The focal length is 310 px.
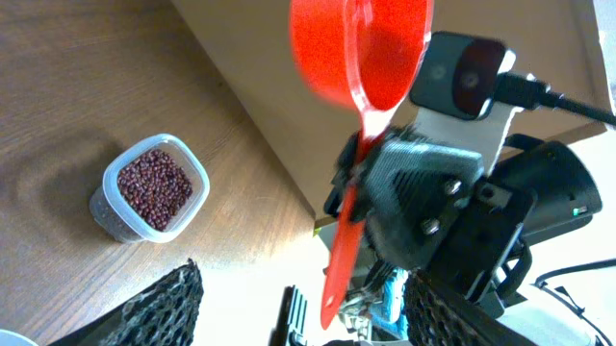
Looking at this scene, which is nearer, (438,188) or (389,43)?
(389,43)

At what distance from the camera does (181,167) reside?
1.589 feet

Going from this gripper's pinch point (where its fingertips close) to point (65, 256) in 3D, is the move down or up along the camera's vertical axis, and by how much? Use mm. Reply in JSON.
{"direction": "down", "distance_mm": 57}

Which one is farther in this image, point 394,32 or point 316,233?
point 316,233

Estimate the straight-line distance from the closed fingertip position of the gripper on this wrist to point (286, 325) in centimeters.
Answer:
59.4

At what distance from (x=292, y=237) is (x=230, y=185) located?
0.234m

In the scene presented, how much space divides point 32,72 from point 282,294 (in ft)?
1.839

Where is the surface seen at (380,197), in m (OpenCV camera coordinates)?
(0.028, 0.009, 0.122)

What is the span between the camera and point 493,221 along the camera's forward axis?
0.157 meters

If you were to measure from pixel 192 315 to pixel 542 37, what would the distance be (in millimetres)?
815

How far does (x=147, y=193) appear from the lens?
1.353 ft

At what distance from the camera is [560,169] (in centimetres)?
19.6

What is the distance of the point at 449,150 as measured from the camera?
0.451 feet

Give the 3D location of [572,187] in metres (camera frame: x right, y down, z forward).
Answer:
(0.165, 0.009, 0.194)

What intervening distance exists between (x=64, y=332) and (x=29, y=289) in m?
0.055

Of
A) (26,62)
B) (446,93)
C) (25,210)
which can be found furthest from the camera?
(26,62)

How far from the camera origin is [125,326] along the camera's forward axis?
0.198 ft

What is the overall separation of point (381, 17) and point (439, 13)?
25.64 inches

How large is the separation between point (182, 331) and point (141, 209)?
1.142 ft

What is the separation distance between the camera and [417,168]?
12.9cm

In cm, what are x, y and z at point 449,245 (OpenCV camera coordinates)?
(7.2, 3.7, 16.0)

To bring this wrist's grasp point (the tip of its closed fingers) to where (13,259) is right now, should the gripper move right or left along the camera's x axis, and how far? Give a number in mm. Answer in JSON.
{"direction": "left", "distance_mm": 287}

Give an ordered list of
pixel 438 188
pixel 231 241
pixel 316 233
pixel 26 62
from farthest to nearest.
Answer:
pixel 316 233, pixel 231 241, pixel 26 62, pixel 438 188

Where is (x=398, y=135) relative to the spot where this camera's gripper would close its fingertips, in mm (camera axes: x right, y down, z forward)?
(37, -49, 29)

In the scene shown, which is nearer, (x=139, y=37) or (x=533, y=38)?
(x=139, y=37)

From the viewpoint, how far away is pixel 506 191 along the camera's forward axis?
0.158 meters

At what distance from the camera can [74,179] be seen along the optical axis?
382 mm
